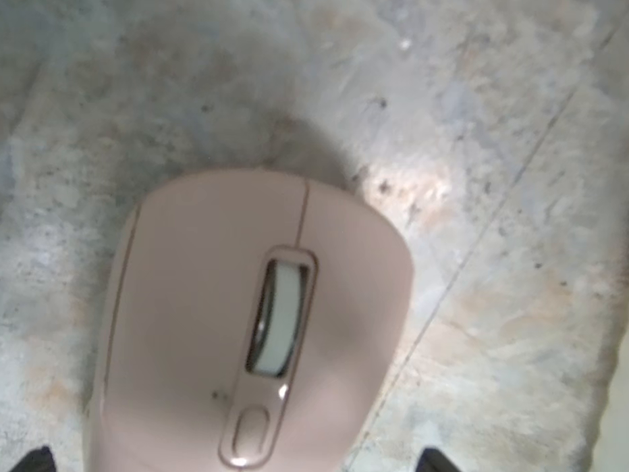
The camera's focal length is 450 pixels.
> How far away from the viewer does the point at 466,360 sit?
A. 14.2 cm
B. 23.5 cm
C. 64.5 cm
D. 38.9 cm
A. 14.2 cm
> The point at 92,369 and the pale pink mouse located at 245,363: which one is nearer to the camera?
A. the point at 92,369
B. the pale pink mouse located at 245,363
B. the pale pink mouse located at 245,363
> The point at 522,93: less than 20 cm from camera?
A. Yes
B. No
A. Yes
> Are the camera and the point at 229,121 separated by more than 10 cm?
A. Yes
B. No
B. No
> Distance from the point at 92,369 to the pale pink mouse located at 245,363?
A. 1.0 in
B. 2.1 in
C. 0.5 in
B. 2.1 in
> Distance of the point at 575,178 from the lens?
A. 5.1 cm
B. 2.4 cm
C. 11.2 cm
C. 11.2 cm
